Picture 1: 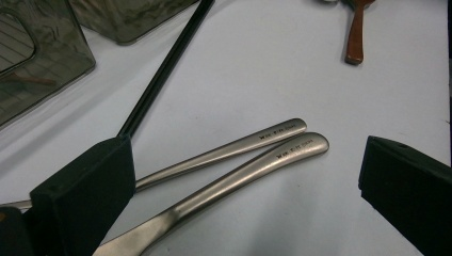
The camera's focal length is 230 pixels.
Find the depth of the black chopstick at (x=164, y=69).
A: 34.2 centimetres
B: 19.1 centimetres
B
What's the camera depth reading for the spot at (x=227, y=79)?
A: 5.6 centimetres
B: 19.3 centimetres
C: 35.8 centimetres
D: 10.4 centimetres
B
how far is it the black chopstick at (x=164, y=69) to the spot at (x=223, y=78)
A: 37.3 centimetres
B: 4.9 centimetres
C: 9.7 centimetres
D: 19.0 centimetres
B
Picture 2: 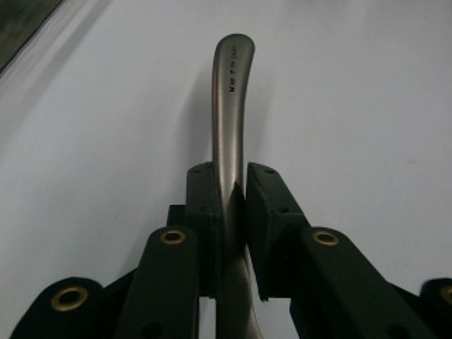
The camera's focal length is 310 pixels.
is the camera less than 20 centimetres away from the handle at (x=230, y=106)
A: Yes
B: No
A
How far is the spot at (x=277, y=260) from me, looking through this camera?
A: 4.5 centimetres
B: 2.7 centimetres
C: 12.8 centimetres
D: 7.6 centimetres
D
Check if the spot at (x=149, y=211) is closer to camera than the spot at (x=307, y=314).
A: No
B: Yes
A
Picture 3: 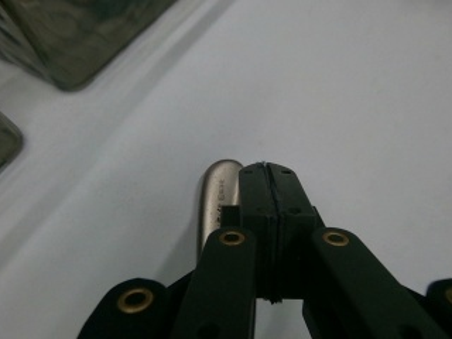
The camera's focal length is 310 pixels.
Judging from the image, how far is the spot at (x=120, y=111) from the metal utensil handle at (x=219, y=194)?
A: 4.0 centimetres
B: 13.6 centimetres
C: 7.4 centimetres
C
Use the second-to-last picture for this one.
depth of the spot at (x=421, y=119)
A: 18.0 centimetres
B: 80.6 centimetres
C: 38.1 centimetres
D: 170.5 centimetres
A
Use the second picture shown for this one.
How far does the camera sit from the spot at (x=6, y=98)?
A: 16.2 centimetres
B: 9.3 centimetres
A
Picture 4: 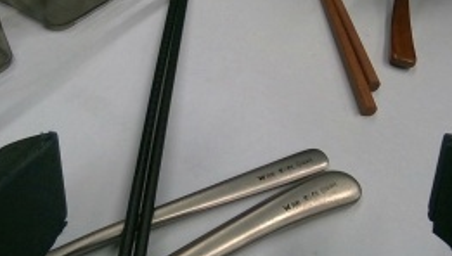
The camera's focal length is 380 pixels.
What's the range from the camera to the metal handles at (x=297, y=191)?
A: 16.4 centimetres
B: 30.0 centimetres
A
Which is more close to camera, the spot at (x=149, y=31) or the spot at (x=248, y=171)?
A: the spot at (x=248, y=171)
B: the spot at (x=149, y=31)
A
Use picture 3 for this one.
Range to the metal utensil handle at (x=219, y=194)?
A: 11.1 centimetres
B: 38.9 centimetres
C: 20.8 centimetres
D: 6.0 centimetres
A
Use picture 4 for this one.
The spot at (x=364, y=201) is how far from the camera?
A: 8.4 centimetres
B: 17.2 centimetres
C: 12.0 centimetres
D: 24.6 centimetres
B
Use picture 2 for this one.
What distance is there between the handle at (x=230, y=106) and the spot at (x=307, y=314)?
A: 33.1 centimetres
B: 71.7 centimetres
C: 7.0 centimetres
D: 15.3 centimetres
C
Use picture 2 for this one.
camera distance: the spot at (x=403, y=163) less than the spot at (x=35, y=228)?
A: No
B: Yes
A
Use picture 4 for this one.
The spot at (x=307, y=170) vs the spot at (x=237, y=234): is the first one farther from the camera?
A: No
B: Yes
B
